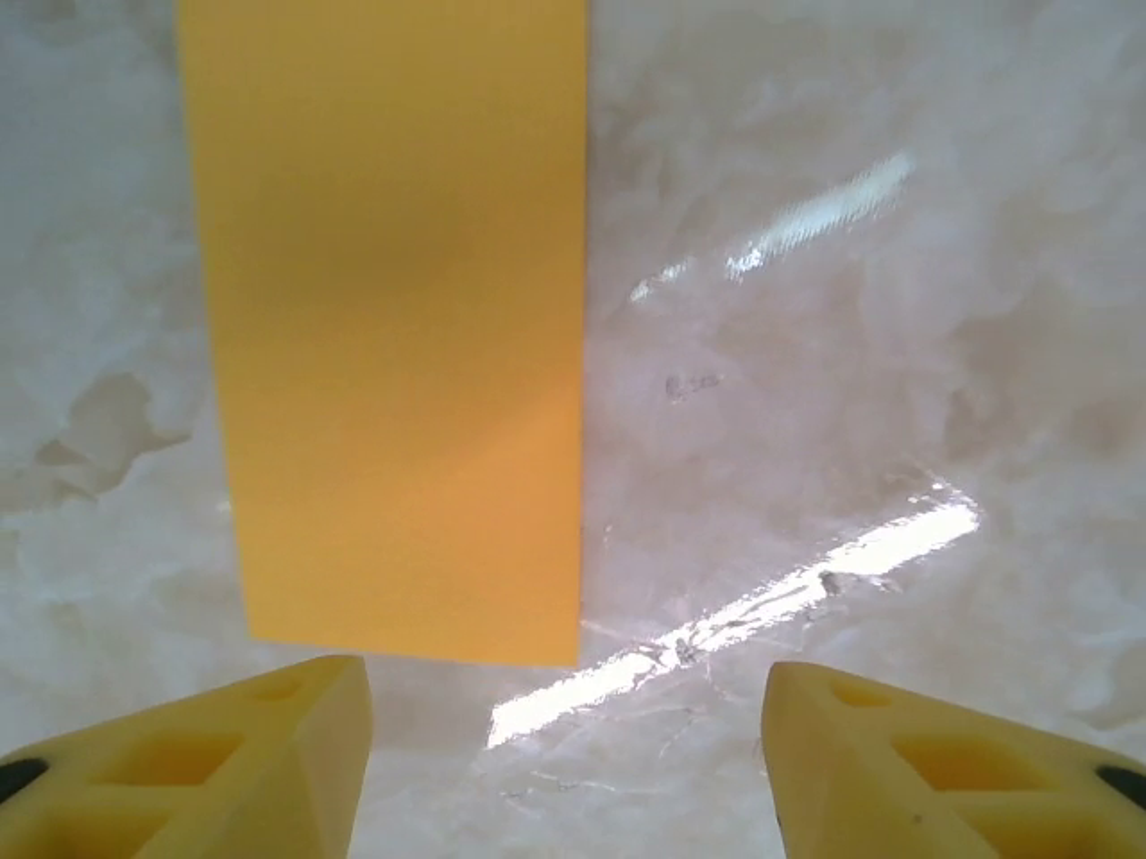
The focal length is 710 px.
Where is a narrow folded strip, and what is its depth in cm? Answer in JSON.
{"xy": [396, 340], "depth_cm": 18.9}
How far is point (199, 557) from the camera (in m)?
0.202
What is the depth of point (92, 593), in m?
0.205
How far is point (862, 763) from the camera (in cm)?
6.5
